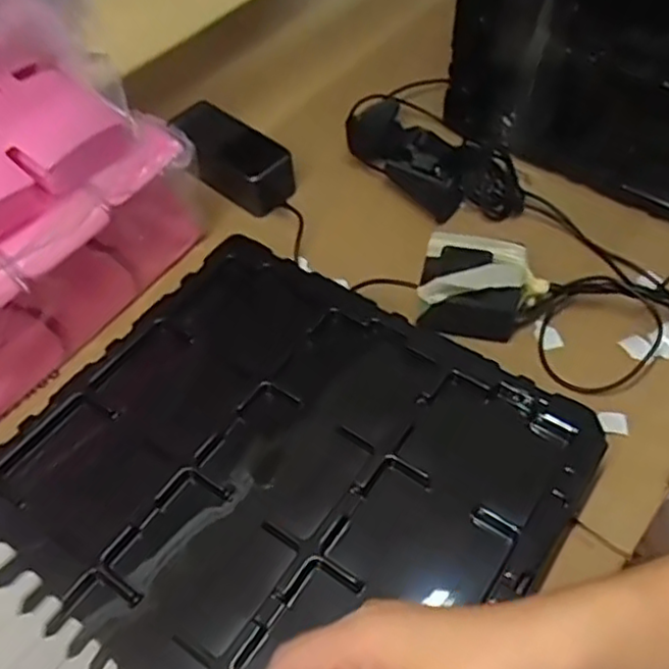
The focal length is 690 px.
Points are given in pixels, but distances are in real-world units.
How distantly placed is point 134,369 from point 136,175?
5.75 inches

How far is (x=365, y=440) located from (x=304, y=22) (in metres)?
0.648

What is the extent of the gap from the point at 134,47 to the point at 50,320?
0.535m

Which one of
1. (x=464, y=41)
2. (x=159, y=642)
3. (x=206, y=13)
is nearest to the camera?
(x=159, y=642)

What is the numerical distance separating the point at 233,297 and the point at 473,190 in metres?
0.244

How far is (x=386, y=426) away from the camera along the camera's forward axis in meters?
0.474

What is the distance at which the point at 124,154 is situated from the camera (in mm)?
521

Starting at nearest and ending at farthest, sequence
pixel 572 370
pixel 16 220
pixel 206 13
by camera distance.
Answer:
1. pixel 16 220
2. pixel 572 370
3. pixel 206 13

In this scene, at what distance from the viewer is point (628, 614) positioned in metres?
0.331

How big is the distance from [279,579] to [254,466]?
77 millimetres

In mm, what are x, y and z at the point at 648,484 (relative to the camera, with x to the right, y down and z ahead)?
(217, 104, 479)

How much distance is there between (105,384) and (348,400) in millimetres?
176

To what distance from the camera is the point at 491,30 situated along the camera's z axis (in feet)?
2.004

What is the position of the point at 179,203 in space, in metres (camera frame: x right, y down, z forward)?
(-0.136, -0.115, 0.611)

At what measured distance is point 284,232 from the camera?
0.645m

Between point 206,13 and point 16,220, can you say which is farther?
point 206,13

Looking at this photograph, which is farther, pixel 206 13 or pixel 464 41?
pixel 206 13

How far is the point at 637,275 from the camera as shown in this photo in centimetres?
58.1

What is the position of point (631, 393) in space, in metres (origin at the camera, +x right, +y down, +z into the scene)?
(0.224, 0.044, 0.522)

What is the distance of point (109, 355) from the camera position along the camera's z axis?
1.689ft

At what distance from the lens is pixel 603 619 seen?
32.5cm

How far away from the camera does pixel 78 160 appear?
0.504m

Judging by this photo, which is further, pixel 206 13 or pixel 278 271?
pixel 206 13
